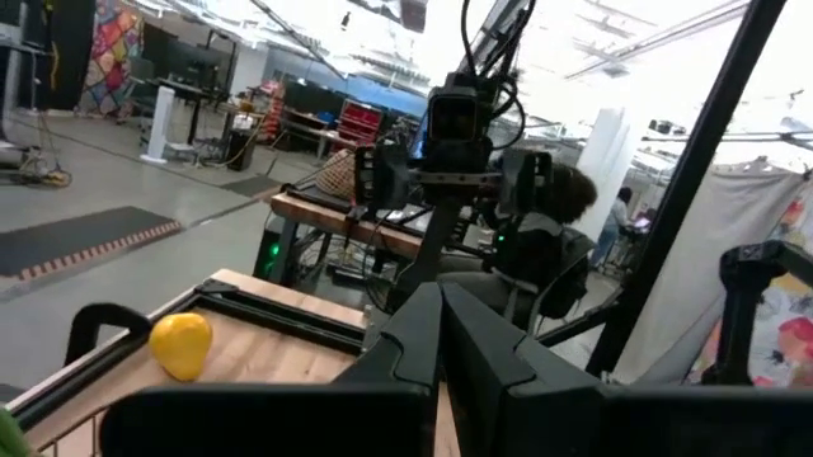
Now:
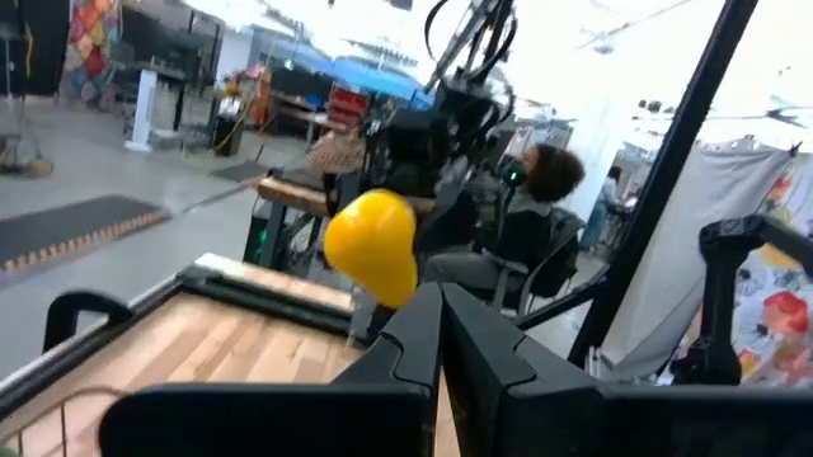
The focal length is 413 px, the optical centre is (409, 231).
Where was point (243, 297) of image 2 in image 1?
[257, 313]
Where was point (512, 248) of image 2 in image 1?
[522, 267]
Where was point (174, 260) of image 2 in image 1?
[186, 273]
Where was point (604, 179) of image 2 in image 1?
[613, 199]
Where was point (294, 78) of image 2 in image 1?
[306, 94]
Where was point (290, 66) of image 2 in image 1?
[303, 82]
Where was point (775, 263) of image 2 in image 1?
[791, 288]
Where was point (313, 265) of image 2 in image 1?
[321, 280]
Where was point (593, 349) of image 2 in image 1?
[606, 374]
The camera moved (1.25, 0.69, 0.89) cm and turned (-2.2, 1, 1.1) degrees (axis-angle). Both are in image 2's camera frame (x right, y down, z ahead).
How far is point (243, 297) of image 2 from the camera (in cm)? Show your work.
Same point in image 1: (257, 313)
Lens distortion: small
Without the rotation = (257, 313) rotated by (2.2, -1, -1.1) degrees = (251, 300)
Parallax in x = 251 − 243 = 8 px, too small to triangulate
Estimated depth ≈ 73.4 cm
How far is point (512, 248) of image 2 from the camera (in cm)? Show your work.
Same point in image 1: (522, 267)
Lens distortion: small
Without the rotation = (522, 267) rotated by (2.2, -1, -1.1) degrees = (515, 249)
Parallax in x = 515 − 512 = 3 px, too small to triangulate
Estimated depth ≈ 207.2 cm
